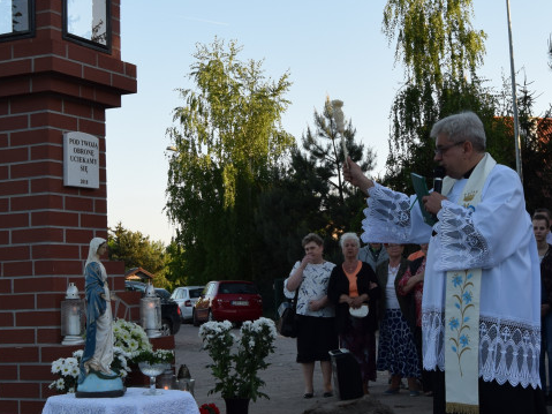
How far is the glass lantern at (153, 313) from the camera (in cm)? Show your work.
Endpoints: (149, 281), (156, 337)
Real size: about 38.7 cm
Apparent size = sqrt((156 - 149)^2 + (337 - 281)^2) = 56 px
Focal length: about 990 px
Depth = focal length * real size / apparent size = 990 * 38.7 / 56 = 684.2 cm
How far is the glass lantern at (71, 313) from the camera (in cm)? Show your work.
Endpoints: (71, 282), (71, 345)
Real size: about 38.7 cm
Apparent size = 345 - 282 = 63 px
Depth = focal length * real size / apparent size = 990 * 38.7 / 63 = 608.1 cm
